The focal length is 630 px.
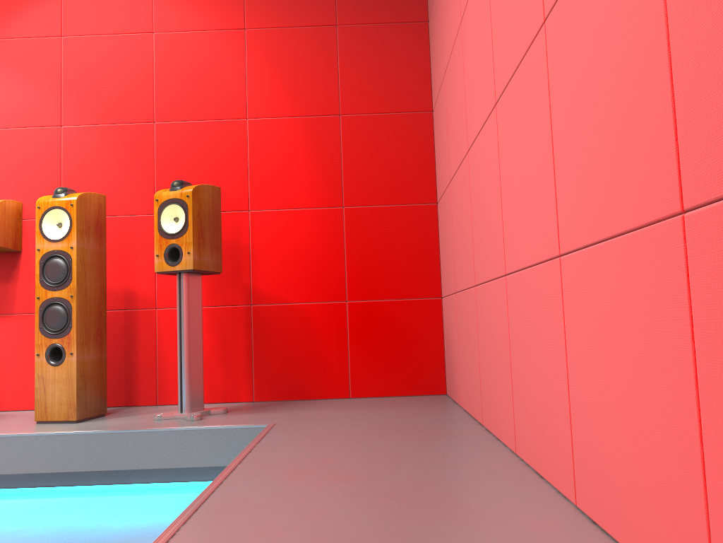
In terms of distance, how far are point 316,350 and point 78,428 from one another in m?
1.18

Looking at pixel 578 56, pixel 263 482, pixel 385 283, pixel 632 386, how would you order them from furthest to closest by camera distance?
pixel 385 283 → pixel 263 482 → pixel 578 56 → pixel 632 386

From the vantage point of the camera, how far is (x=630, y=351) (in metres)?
0.95

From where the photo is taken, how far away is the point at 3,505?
2.37 m

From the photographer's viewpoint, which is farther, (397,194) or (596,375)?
(397,194)

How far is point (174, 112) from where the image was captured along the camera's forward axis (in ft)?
11.1

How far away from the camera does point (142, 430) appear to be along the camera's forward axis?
8.03 feet

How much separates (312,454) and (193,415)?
0.98 meters

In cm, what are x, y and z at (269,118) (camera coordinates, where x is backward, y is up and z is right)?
(-336, 82, -50)

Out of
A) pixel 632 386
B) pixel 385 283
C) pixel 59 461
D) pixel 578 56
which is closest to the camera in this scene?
pixel 632 386

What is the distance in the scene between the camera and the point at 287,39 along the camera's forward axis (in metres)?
3.40

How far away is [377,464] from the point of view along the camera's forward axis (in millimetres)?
1685

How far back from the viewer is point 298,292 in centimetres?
328

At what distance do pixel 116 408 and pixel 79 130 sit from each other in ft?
4.88

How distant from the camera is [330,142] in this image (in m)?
3.35

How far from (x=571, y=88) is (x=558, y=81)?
84 millimetres

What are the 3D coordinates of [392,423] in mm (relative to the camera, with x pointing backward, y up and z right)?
(-2383, -577, 117)

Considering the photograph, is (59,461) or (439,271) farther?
(439,271)

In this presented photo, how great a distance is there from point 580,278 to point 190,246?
1.94m

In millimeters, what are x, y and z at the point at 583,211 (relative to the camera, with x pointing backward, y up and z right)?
(-1136, 108, 403)

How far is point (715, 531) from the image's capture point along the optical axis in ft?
2.42

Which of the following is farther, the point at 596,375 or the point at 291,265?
the point at 291,265

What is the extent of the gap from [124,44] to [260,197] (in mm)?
1127
